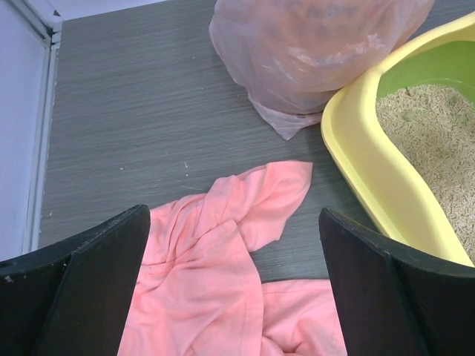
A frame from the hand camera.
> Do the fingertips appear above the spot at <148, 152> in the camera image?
no
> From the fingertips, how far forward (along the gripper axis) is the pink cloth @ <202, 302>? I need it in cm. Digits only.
2.7
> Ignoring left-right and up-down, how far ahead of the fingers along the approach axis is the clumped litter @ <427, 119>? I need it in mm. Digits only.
270
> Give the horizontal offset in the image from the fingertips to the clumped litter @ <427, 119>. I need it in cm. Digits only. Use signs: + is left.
-29.1
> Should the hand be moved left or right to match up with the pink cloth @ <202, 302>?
left
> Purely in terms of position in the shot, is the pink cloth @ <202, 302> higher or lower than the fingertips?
lower
